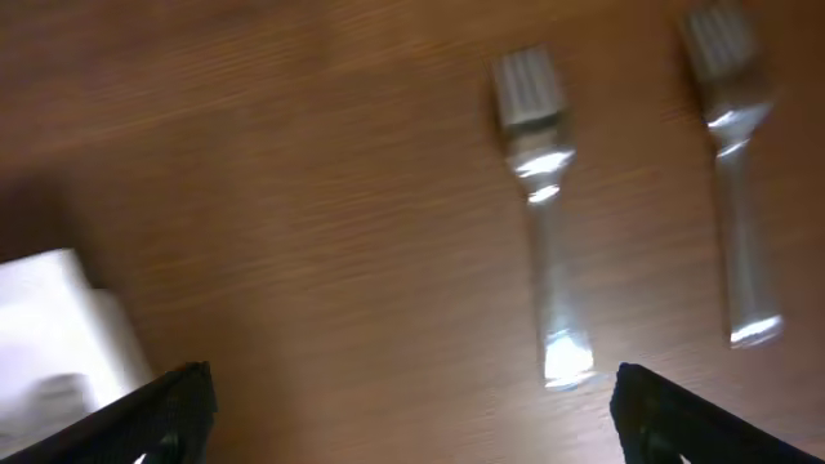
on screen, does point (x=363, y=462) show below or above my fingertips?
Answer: Below.
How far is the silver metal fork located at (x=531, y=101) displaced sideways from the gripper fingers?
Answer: Right by 6.1cm.
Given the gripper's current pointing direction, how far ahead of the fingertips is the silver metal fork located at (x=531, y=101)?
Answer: 14.8cm.
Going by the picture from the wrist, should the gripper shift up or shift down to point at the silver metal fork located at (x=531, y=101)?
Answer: Up.
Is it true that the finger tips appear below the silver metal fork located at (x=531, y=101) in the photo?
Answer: Yes.
